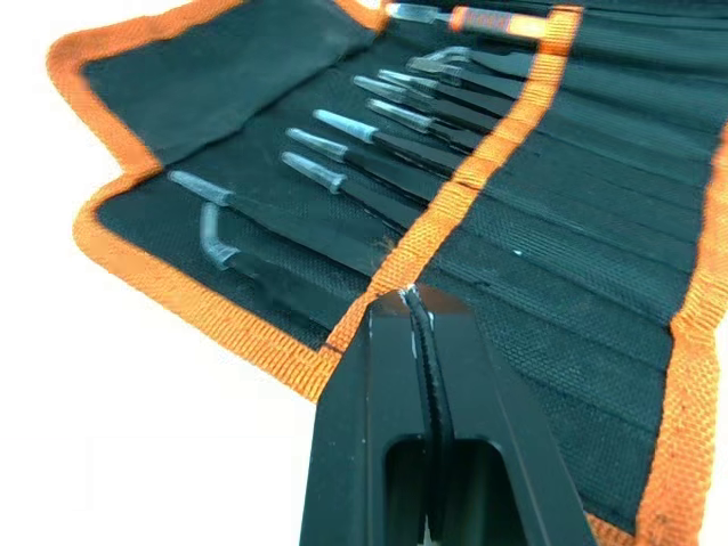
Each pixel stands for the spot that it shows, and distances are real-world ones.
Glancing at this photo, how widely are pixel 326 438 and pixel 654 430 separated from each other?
6.8 cm

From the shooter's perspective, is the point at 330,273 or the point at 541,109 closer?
the point at 330,273

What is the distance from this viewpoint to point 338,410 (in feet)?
0.202

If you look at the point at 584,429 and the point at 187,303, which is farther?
the point at 187,303

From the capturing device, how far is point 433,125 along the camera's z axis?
154 millimetres

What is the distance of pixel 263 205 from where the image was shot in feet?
0.434

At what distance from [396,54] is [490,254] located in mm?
115

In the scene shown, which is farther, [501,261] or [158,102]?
[158,102]

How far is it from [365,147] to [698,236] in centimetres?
10.0

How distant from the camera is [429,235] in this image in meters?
0.123

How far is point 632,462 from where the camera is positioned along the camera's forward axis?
0.083m

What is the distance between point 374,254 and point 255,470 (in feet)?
0.194

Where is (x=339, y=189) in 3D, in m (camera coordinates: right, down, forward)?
(-0.007, -0.025, 0.135)

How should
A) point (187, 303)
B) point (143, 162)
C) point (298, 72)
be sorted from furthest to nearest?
point (298, 72), point (143, 162), point (187, 303)

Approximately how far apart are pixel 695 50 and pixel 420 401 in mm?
175

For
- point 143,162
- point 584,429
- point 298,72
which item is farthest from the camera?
point 298,72

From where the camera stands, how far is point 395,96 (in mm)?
167

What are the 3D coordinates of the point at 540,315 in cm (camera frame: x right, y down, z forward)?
(4.2, 1.0, 10.6)

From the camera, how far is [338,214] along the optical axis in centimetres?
13.1

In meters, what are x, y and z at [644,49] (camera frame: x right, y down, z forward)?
(0.102, -0.081, 0.160)

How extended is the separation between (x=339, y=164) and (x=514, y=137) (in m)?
0.060

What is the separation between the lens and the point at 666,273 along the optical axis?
0.363ft

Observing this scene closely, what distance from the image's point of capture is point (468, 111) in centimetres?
15.8
